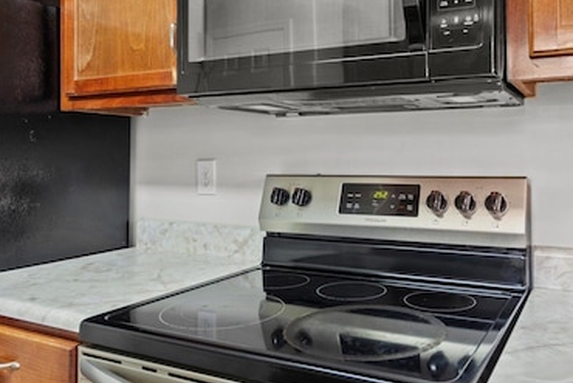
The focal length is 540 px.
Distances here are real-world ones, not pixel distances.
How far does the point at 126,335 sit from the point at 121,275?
487 millimetres

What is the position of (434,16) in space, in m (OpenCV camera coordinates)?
(0.29, -0.34, 0.99)

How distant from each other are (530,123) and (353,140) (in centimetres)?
48

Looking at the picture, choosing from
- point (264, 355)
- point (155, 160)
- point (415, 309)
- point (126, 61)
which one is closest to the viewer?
point (264, 355)

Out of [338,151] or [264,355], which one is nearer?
[264,355]

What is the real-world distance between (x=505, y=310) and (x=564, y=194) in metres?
0.33

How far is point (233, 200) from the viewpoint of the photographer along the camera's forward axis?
68.2 inches

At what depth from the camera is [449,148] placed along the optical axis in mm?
1342

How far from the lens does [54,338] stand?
1.22 m

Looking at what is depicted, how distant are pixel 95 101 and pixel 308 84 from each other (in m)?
0.75

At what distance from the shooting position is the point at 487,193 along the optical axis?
1.25 m

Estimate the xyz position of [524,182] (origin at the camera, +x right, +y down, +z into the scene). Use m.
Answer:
(0.56, -0.02, 1.22)

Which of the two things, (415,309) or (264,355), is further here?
(415,309)

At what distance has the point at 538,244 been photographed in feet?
4.07

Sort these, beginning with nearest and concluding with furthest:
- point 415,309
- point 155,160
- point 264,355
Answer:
point 264,355 → point 415,309 → point 155,160

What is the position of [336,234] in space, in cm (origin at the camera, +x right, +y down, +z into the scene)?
(14, 11, 146)

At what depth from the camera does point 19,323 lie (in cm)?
130

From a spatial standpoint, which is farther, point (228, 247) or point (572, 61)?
point (228, 247)

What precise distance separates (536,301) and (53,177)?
1.38 meters

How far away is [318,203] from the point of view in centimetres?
149

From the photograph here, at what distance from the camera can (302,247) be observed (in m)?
1.52

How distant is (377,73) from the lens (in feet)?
3.46

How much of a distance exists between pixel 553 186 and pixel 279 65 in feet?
2.29
